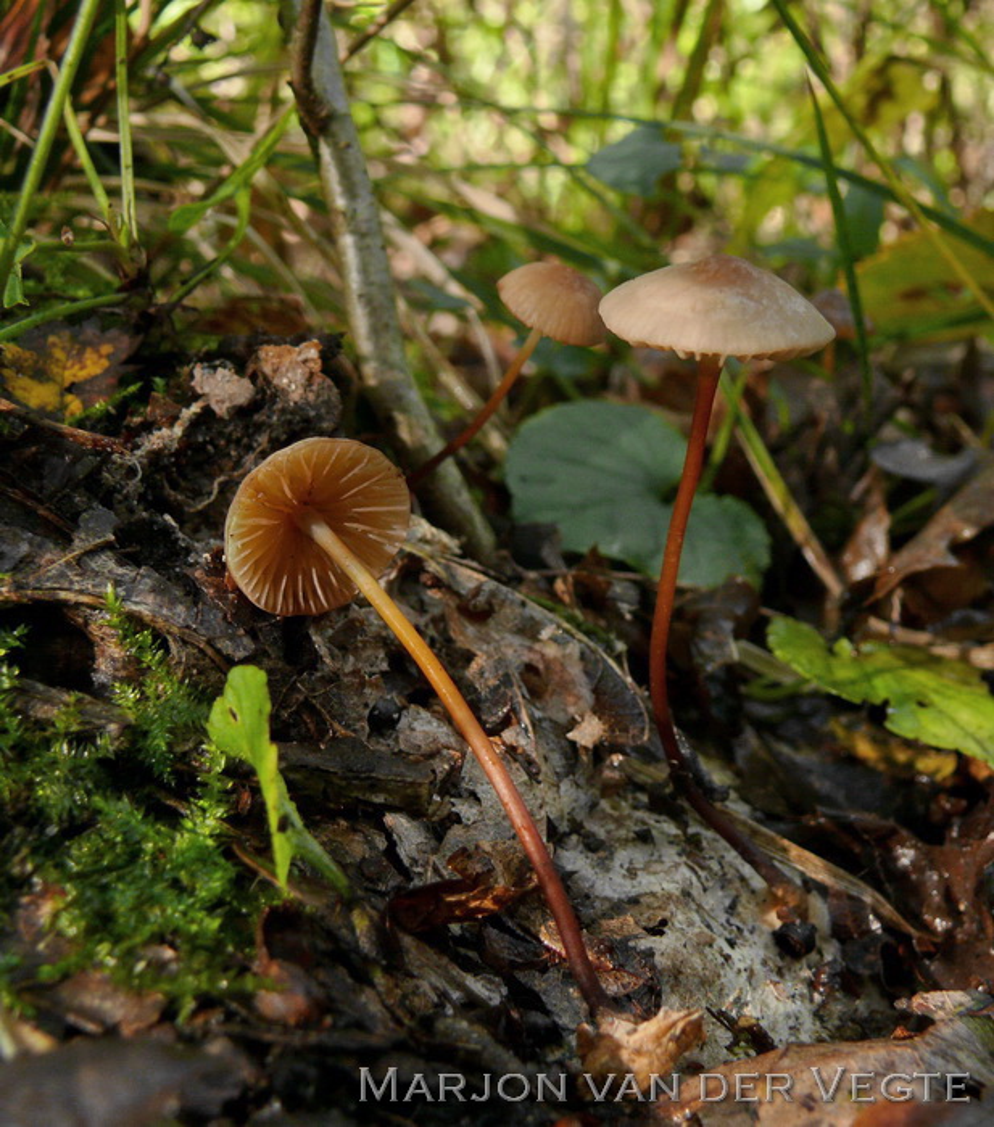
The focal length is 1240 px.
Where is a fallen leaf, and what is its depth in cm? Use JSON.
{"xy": [843, 1079], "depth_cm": 14.2}
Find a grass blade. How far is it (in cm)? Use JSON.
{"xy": [846, 255], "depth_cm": 20.9}
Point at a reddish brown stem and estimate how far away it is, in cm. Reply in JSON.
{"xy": [664, 636], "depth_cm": 18.0}
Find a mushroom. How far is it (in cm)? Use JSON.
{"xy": [708, 332], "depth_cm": 15.1}
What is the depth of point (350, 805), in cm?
15.8
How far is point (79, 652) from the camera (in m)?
0.159
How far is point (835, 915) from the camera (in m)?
0.180
